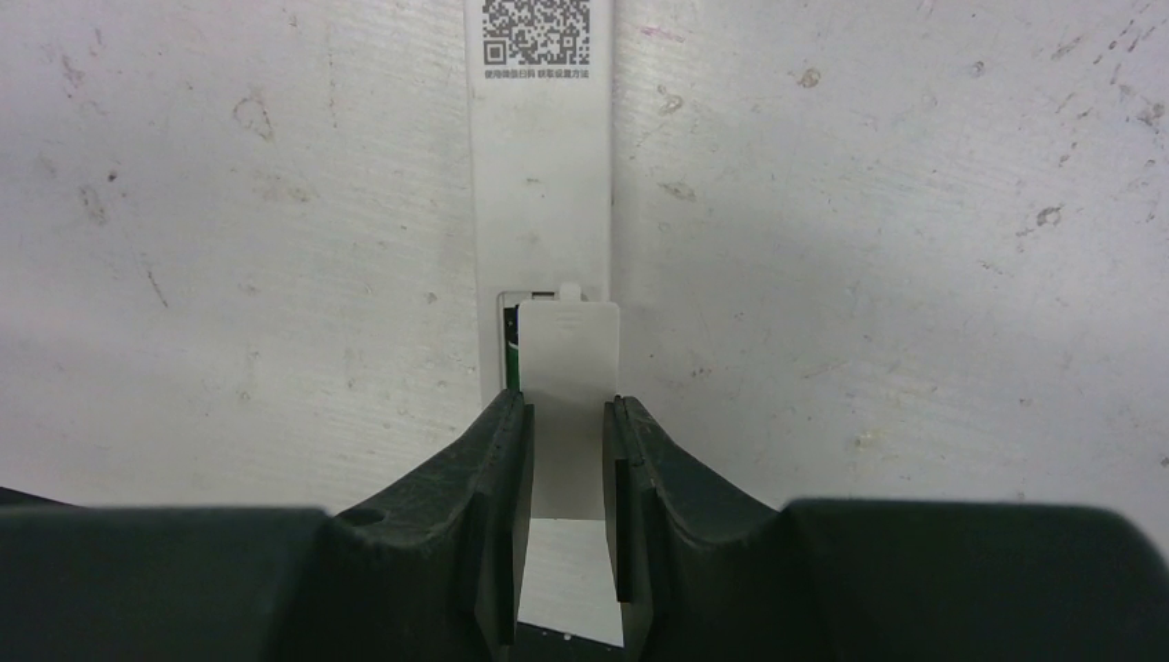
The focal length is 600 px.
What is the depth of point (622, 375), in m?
0.18
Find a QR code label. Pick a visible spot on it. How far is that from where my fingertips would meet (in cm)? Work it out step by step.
Where the fingertips would meet: pixel (568, 403), depth ~ 14.9 cm
QR code label: pixel (538, 35), depth ~ 14.0 cm
Forward = object depth - fingertip depth = 14.0 - 14.9 = -0.9 cm
Right of the fingertips ~ -0.7 cm
Down from the fingertips ~ -8.8 cm
Straight-line distance = sqrt(forward**2 + right**2 + down**2) = sqrt((-0.9)**2 + (-0.7)**2 + (-8.8)**2) = 8.9 cm
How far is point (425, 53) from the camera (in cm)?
16.2
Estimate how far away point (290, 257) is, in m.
0.18
